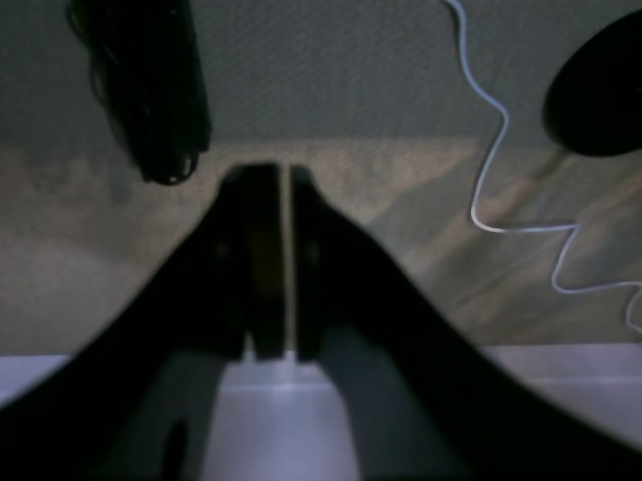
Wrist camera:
**Range to the spot at x=214, y=98 in meters?**
about 0.542 m

**Range to the spot at x=298, y=112 in meters?**
about 0.570 m

**Range to the spot at x=591, y=356 in meters?**
about 1.020 m

**Range to the spot at x=97, y=113 in meters?**
about 0.548 m

**Range to the spot at x=334, y=135 in meters?**
about 0.601 m

**Range to the spot at x=183, y=50 in meters?**
about 0.481 m

**Is the spot at x=104, y=171 less than 1.4 m away from where the picture was taken? Yes or no?**
yes

